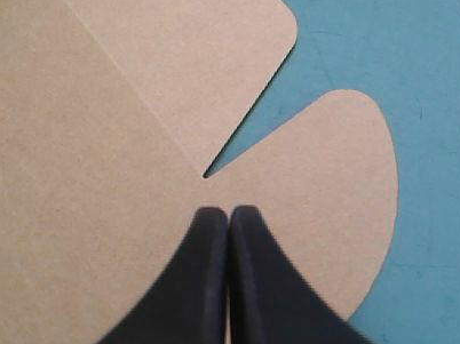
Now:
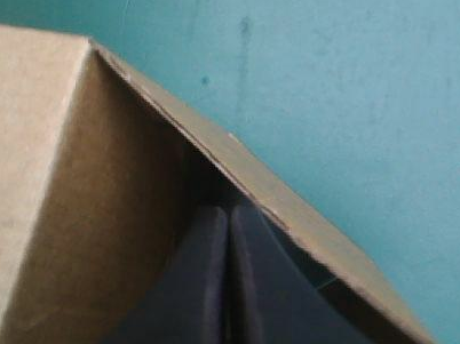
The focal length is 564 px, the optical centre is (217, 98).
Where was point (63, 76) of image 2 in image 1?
out of view
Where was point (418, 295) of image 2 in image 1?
out of view
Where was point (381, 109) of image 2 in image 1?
out of view
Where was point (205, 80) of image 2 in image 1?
out of view
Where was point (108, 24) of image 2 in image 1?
out of view
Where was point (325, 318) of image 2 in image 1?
on the gripper
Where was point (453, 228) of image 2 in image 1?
out of view
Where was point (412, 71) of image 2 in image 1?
out of view
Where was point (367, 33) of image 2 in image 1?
out of view
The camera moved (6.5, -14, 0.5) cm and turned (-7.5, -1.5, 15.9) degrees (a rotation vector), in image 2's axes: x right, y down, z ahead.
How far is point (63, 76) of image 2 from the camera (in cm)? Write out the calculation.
Same point in image 1: out of view, so can't triangulate
Depth ≈ 12.2 cm
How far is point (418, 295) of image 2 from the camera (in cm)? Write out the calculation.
Same point in image 1: out of view, so can't triangulate
Depth ≈ 28.5 cm
